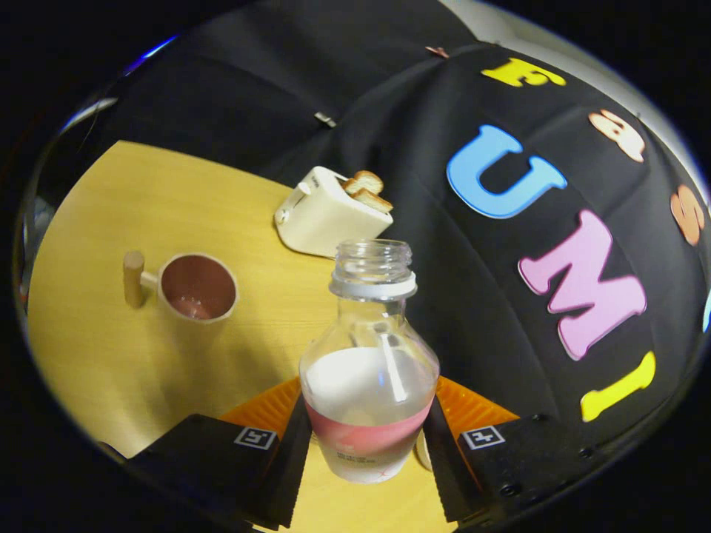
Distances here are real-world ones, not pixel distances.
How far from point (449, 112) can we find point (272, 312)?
35.76 inches

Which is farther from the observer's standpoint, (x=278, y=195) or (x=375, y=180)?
(x=278, y=195)

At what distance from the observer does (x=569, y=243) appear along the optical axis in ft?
1.407

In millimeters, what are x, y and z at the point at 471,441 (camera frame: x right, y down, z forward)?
(40, 72, 57)

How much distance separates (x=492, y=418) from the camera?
0.073m

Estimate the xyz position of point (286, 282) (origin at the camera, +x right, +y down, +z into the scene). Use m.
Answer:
(-0.123, 0.031, 0.417)

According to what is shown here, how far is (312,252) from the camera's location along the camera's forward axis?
0.510m

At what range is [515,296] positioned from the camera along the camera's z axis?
510 mm

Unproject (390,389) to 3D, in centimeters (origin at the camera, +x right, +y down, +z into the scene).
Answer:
(1.3, 5.4, 8.1)

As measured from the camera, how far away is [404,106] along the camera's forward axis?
2.543 ft

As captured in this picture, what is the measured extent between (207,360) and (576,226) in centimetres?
79.6

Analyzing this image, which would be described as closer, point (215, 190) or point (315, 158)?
point (215, 190)

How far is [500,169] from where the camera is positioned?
55.7 cm

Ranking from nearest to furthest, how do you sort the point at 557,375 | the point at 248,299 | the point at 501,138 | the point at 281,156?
1. the point at 248,299
2. the point at 557,375
3. the point at 501,138
4. the point at 281,156

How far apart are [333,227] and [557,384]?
2.329 ft

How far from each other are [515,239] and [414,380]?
1.973 feet

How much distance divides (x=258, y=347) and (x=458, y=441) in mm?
280

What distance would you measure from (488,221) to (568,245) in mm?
237

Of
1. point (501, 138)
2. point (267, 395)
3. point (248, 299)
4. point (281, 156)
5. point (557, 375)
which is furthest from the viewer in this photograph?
point (281, 156)

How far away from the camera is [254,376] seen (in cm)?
24.5

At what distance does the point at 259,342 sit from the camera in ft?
0.951

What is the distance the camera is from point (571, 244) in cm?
42.6

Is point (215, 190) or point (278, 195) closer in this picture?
point (215, 190)
